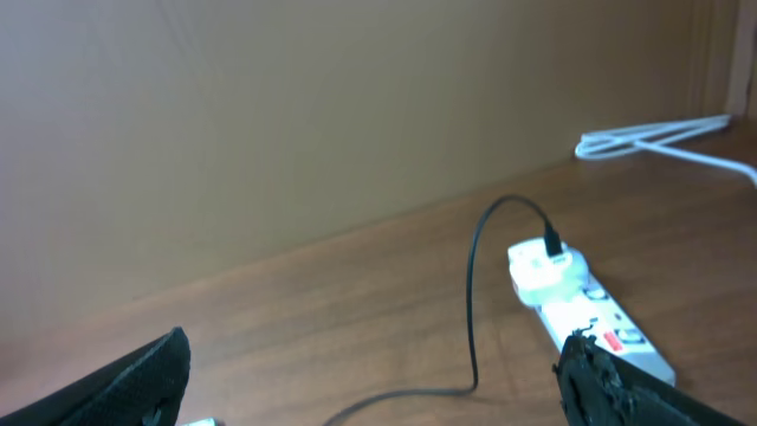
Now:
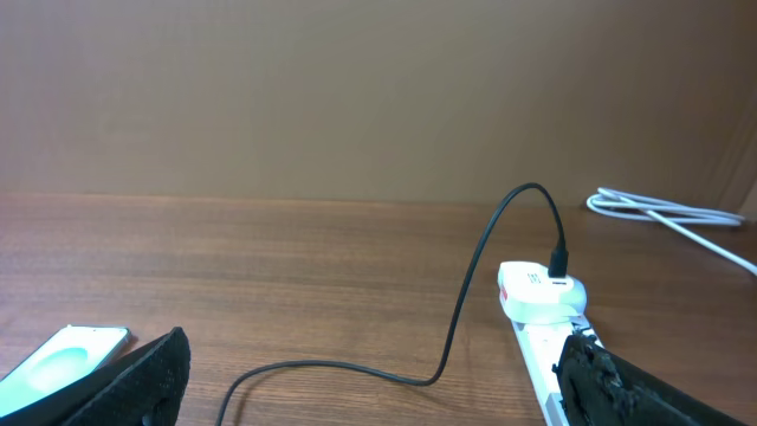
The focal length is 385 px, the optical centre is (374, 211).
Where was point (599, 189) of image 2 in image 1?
[582, 137]
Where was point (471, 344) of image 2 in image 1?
[501, 337]
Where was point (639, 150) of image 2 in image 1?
[607, 88]
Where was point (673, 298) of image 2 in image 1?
[675, 227]
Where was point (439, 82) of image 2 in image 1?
[399, 97]
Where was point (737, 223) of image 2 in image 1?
[724, 124]
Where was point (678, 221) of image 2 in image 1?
[665, 143]
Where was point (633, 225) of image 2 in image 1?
[624, 160]
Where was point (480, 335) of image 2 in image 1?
[508, 325]
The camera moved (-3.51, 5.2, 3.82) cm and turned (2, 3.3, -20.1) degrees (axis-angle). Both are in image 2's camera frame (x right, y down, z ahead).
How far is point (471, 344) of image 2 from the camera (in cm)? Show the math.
In image 1: (501, 337)
Lens distortion: small
Corrected for the turn = (501, 337) rotated by (-2, -3.3, 20.1) degrees = (426, 382)
Parallax in x = 426 - 471 = -45 px
Pixels from centre = 426 - 374 = 52 px
Depth = (focal length * move right - pixels from centre * move ahead) / parallax = (385 * (-3.51) - 52 * 3.82) / (-45) = (-1351.35 - 198.64) / (-45) = -1549.99 / (-45) = 34.4 cm
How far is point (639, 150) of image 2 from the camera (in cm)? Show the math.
In image 1: (607, 88)
Lens distortion: small
Corrected for the turn = (607, 88) rotated by (-2, -3.3, 20.1) degrees = (601, 186)
Parallax in x = 601 - 639 = -38 px
Pixels from centre = 601 - 374 = 227 px
Depth = (focal length * move right - pixels from centre * move ahead) / parallax = (385 * (-3.51) - 227 * 3.82) / (-38) = (-1351.35 - 867.14) / (-38) = -2218.49 / (-38) = 58.4 cm
